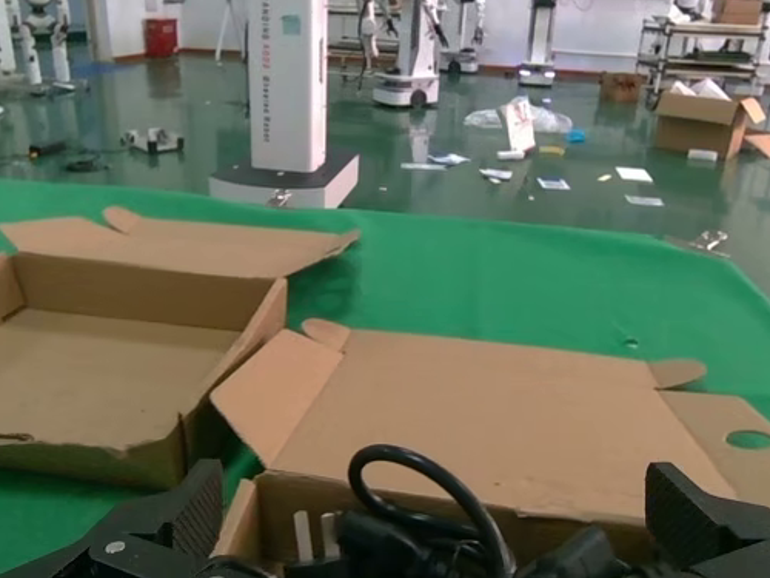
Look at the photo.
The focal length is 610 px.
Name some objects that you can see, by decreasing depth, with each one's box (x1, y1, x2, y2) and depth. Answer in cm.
red bin: [143, 18, 179, 59], 702.7 cm
metal cart: [638, 18, 765, 108], 566.0 cm
clear plastic bag: [464, 97, 573, 134], 498.4 cm

